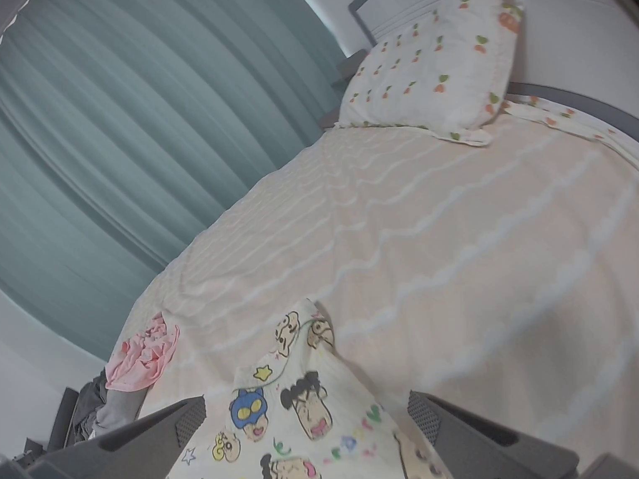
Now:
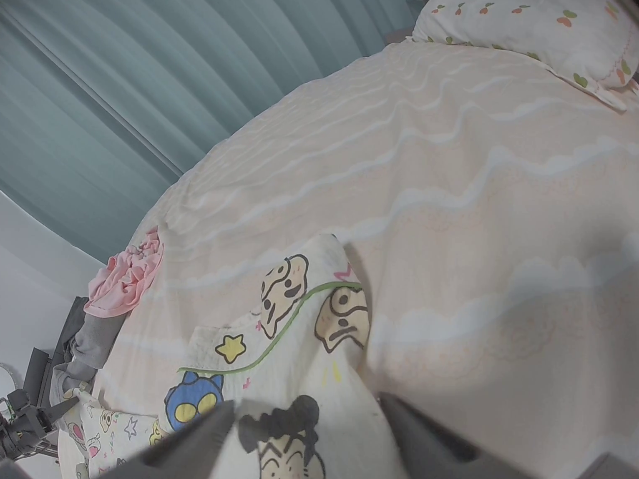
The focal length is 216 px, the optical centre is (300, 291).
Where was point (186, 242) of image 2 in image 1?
[200, 320]
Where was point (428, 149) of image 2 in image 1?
[351, 237]
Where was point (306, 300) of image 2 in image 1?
[301, 329]
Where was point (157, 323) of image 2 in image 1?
[192, 381]
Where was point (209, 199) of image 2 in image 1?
[209, 286]
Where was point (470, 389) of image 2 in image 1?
[382, 346]
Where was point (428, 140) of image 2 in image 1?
[351, 231]
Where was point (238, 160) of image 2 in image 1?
[224, 252]
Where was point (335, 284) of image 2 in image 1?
[312, 320]
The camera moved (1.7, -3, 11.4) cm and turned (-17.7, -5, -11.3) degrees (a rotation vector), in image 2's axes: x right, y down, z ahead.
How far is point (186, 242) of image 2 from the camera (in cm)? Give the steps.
Same point in image 1: (200, 320)
Lens distortion: too large to triangulate
Depth by eye: about 31.2 cm
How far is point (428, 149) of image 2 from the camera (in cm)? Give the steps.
Same point in image 1: (351, 237)
Lens distortion: too large to triangulate
Depth by eye: about 13.2 cm
